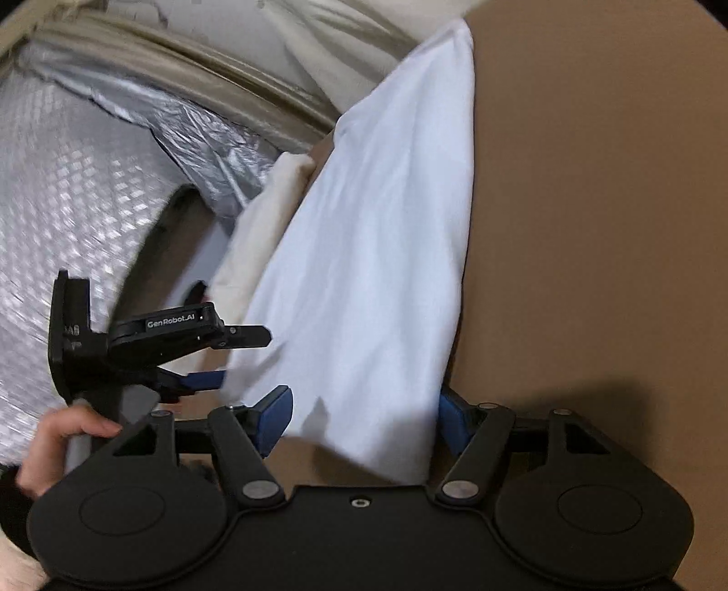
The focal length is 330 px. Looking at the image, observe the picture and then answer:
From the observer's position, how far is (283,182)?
0.595 metres

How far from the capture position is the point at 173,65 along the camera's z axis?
93.9 cm

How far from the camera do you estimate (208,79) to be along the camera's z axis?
3.298 feet

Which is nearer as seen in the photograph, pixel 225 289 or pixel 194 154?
pixel 225 289

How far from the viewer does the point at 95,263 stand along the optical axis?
2.685 ft

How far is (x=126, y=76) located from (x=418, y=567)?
163.5 centimetres

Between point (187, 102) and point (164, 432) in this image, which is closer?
point (164, 432)

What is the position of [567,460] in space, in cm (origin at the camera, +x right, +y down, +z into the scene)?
(4.5, 3.2, 6.0)

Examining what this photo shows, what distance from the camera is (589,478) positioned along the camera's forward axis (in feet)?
0.172

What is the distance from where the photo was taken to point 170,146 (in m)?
1.042

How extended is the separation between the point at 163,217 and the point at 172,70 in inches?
26.30

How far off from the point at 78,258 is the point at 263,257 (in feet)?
2.581

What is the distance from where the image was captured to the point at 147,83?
3.019ft

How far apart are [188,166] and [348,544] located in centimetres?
135.2

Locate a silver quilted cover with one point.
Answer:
(68, 181)

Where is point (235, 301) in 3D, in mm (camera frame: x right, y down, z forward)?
(-193, -20, 496)

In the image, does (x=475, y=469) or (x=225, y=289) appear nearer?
(x=475, y=469)

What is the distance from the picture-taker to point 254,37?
1017mm
